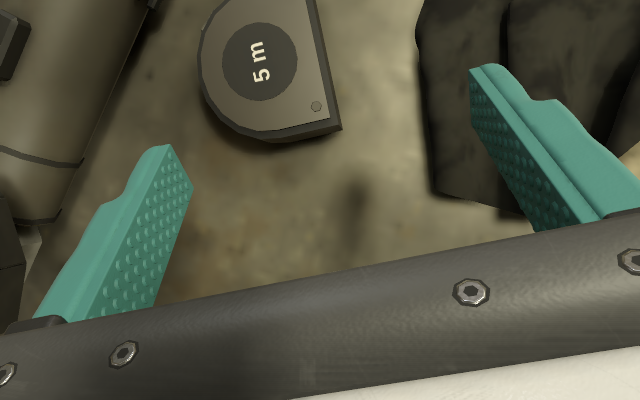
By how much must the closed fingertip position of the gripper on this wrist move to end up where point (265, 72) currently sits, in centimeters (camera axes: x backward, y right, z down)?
(-7.8, -2.8, -4.3)

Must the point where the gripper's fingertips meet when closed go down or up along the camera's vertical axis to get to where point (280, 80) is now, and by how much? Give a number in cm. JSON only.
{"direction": "up", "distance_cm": 3.9}

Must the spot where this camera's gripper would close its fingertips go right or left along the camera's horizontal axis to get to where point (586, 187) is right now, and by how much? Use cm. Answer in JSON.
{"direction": "right", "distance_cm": 5.1}

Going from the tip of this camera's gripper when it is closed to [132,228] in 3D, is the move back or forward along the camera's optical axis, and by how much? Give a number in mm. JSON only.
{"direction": "back", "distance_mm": 32}

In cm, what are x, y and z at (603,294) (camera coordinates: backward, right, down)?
(-5.4, 3.4, 1.1)

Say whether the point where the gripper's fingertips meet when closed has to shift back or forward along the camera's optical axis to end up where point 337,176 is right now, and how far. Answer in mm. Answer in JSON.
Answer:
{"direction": "forward", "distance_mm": 108}

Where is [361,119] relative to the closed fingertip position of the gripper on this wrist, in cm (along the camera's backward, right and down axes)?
(-10.4, 2.4, -2.3)

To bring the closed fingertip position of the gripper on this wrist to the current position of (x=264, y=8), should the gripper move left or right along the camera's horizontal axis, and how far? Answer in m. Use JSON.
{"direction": "left", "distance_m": 0.028}

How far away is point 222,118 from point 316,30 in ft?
0.219

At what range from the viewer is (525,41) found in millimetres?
229

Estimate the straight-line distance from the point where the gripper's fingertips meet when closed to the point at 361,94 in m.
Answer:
0.113

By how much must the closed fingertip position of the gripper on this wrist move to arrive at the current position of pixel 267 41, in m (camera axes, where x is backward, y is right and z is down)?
(-0.077, -0.027, -0.058)

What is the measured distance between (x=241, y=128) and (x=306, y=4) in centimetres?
7.1

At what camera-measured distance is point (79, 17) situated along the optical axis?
0.217 m

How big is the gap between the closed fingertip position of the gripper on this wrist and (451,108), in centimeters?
10.9

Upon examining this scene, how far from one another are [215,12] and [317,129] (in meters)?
0.082

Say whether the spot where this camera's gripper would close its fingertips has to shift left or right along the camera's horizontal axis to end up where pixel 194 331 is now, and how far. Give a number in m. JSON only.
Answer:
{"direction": "left", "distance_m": 0.018}

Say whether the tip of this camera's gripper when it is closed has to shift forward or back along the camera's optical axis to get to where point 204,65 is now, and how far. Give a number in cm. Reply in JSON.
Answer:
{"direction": "forward", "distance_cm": 8.3}

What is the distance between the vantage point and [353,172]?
25.8 cm

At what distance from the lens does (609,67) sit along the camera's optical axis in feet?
0.775
